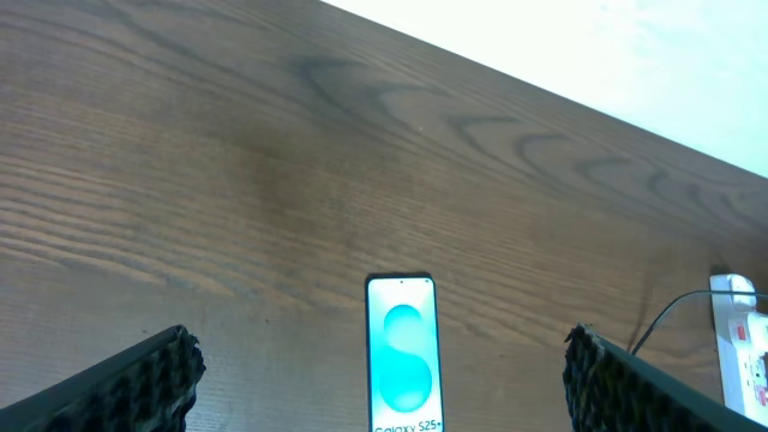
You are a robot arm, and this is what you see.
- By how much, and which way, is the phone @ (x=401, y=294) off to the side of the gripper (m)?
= 0.014 right
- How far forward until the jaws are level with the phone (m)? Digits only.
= 0.251
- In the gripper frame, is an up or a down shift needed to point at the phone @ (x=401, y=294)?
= down
